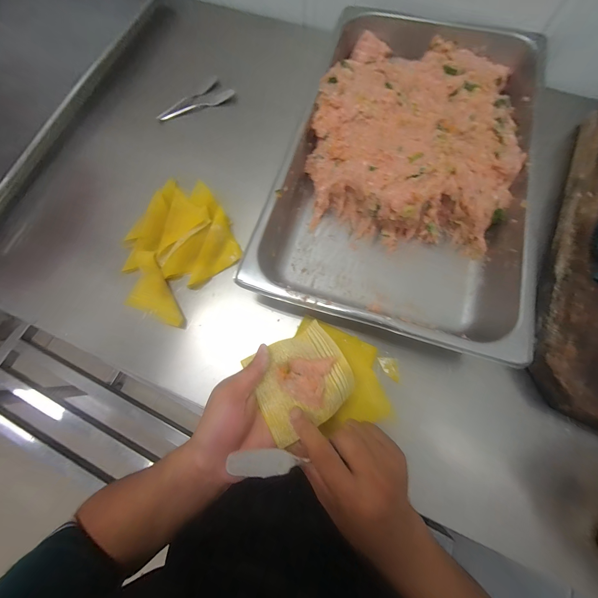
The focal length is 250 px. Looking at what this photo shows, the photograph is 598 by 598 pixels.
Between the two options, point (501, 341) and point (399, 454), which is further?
point (501, 341)

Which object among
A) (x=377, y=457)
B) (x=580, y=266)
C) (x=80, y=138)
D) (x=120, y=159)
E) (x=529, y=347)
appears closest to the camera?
(x=377, y=457)

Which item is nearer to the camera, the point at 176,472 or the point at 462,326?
the point at 176,472

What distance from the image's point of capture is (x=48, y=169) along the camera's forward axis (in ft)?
1.386

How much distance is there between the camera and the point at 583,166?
1.180 feet

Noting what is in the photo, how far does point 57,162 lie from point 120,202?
0.142 metres

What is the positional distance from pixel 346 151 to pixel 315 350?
0.868ft

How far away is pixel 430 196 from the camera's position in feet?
1.051

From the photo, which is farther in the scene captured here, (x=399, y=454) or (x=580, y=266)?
(x=580, y=266)

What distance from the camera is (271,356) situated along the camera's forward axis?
26.7 centimetres

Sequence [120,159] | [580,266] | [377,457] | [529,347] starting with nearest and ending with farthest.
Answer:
[377,457] < [529,347] < [580,266] < [120,159]

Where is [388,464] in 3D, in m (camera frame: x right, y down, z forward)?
(0.076, 0.139, 0.215)

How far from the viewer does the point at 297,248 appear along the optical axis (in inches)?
14.24

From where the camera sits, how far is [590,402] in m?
0.269

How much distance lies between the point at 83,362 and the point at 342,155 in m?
1.040

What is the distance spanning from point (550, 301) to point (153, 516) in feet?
1.627

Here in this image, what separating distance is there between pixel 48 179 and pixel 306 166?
1.428 feet

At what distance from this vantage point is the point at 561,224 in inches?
13.74

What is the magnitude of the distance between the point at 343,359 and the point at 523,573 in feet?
1.807

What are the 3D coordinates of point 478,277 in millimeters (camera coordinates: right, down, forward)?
(233, -28, 330)

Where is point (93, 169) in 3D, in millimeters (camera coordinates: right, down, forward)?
(-392, -246, 484)

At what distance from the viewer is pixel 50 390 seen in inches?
31.05

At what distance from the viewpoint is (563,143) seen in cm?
42.3
